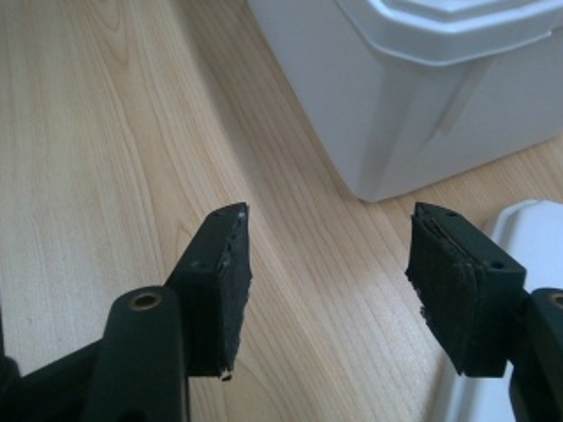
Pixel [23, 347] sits 19.6 centimeters from the camera.
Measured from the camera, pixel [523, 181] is 22.3 centimeters away.
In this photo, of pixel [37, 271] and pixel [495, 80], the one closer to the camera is pixel [495, 80].
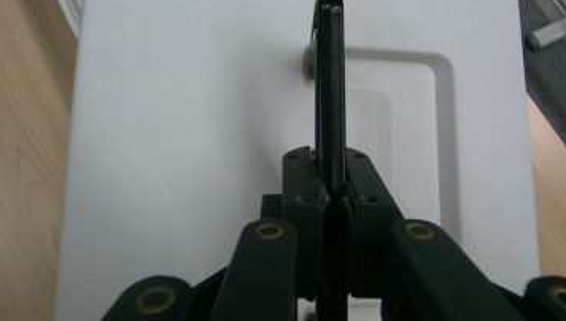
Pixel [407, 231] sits 7.2 centimeters from the camera.
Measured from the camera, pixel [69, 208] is 12.8 centimeters away.
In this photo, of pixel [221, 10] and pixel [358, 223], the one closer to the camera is pixel [358, 223].
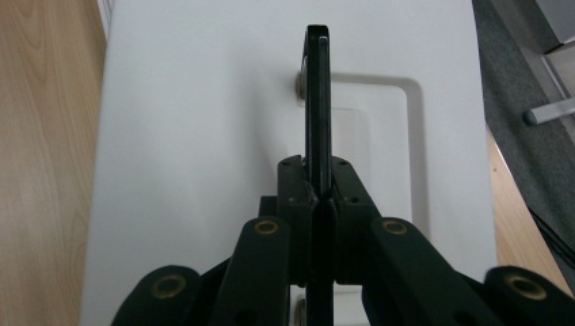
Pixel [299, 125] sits 16.5 centimeters from the camera.
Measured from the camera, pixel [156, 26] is 15.5 centimeters away.
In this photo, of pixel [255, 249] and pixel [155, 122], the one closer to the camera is pixel [255, 249].
